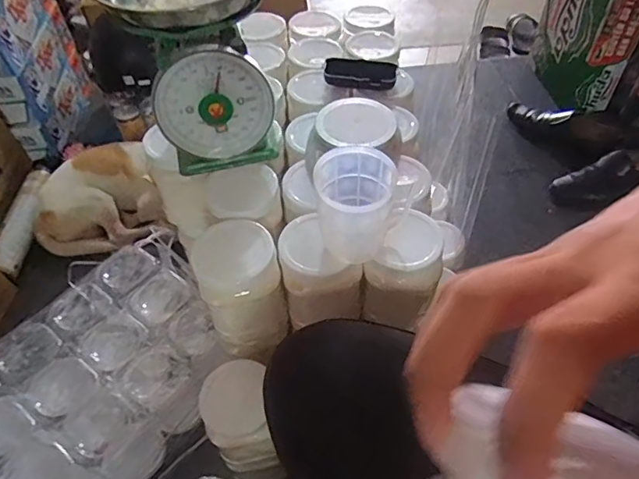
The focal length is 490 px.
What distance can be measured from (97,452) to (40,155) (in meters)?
0.794

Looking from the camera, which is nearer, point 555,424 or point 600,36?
point 555,424

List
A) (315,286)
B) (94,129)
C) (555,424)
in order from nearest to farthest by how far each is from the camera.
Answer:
1. (555,424)
2. (315,286)
3. (94,129)

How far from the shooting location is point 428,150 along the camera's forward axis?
39.55 inches

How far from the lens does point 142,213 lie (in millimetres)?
1110

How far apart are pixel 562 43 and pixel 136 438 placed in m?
1.394

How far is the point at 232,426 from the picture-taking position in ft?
1.921

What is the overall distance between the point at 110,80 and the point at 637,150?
4.128 feet

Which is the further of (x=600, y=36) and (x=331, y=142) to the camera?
(x=600, y=36)

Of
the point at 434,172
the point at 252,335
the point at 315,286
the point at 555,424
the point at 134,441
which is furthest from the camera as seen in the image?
the point at 434,172

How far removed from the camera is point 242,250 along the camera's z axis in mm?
568

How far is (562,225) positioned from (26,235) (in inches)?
45.83

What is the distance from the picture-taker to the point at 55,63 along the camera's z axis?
4.220 ft

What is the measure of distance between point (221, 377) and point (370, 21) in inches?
26.40

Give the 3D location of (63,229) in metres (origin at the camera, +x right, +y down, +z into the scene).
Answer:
(-0.537, -0.021, 1.068)

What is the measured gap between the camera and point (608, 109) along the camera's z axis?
1303 millimetres

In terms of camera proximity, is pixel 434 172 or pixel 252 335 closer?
pixel 252 335

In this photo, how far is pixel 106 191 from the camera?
108.5cm

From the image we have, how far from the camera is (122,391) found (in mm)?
761

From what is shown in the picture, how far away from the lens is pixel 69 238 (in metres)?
1.069

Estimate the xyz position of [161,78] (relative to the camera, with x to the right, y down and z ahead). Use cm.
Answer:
(-17.7, -18.1, 56.1)

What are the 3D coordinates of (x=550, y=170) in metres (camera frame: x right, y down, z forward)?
(0.577, -0.172, 1.189)

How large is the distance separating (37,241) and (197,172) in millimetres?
625
